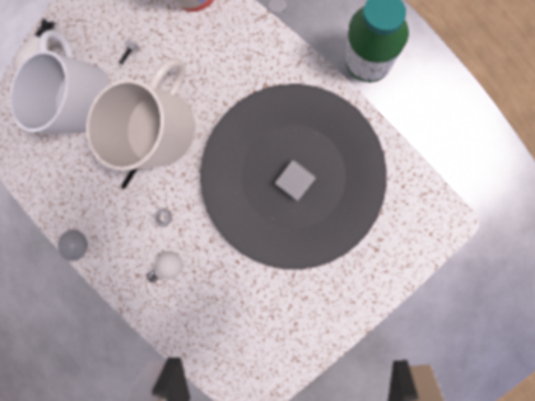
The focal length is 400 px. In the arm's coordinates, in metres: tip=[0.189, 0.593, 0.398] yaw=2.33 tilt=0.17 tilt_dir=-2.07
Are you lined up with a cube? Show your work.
Cube: pixel (296, 179)
Going straight down, the gripper lands at: (322, 225)
Gap right in the image ≈ -0.025 m
Gap up in the image ≈ 0.052 m
Image right, in the arm's axes = (cos(yaw), sin(yaw)) = (cos(2.33), sin(2.33)) = (-0.688, 0.725)
Image up, in the arm's axes = (-sin(yaw), cos(yaw)) = (-0.725, -0.688)
Move = gap right × image right + gap up × image up = -0.025 × (-0.688, 0.725) + 0.052 × (-0.725, -0.688) = (-0.020, -0.054) m
Goal = tip + move = (0.189, 0.593) + (-0.020, -0.054) = (0.169, 0.539) m
Length of the move = √((-0.020)² + (-0.054)²) = 0.058 m
Lined up (within 0.02 m)? 0.058 ≥ 0.02, so no
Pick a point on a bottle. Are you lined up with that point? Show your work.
Bottle: pixel (376, 38)
Going straight down, the gripper lands at: (322, 225)
Gap right in the image ≈ 0.045 m
Gap up in the image ≈ 0.165 m
Image right, in the arm's axes = (cos(yaw), sin(yaw)) = (cos(2.33), sin(2.33)) = (-0.688, 0.725)
Image up, in the arm's axes = (-sin(yaw), cos(yaw)) = (-0.725, -0.688)
Move = gap right × image right + gap up × image up = 0.045 × (-0.688, 0.725) + 0.165 × (-0.725, -0.688) = (-0.151, -0.081) m
Goal = tip + move = (0.189, 0.593) + (-0.151, -0.081) = (0.038, 0.512) m
Length of the move = √((-0.151)² + (-0.081)²) = 0.171 m
Lined up (within 0.02 m)? 0.171 ≥ 0.02, so no
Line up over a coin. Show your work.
Coin: pixel (278, 5)
Going straight down, the gripper lands at: (322, 225)
Gap right in the image ≈ -0.049 m
Gap up in the image ≈ 0.248 m
Image right, in the arm's axes = (cos(yaw), sin(yaw)) = (cos(2.33), sin(2.33)) = (-0.688, 0.725)
Image up, in the arm's axes = (-sin(yaw), cos(yaw)) = (-0.725, -0.688)
Move = gap right × image right + gap up × image up = -0.049 × (-0.688, 0.725) + 0.248 × (-0.725, -0.688) = (-0.146, -0.206) m
Goal = tip + move = (0.189, 0.593) + (-0.146, -0.206) = (0.043, 0.387) m
Length of the move = √((-0.146)² + (-0.206)²) = 0.252 m
Already lined up (within 0.02 m)? 0.252 ≥ 0.02, so no
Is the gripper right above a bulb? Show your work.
Bulb: pixel (165, 267)
Going straight down, the gripper lands at: (322, 225)
Gap right in the image ≈ -0.172 m
Gap up in the image ≈ -0.042 m
Image right, in the arm's axes = (cos(yaw), sin(yaw)) = (cos(2.33), sin(2.33)) = (-0.688, 0.725)
Image up, in the arm's axes = (-sin(yaw), cos(yaw)) = (-0.725, -0.688)
Move = gap right × image right + gap up × image up = -0.172 × (-0.688, 0.725) + (-0.042) × (-0.725, -0.688) = (0.149, -0.096) m
Goal = tip + move = (0.189, 0.593) + (0.149, -0.096) = (0.338, 0.497) m
Length of the move = √(0.149² + (-0.096)²) = 0.177 m
Lined up (within 0.02 m)? 0.177 ≥ 0.02, so no
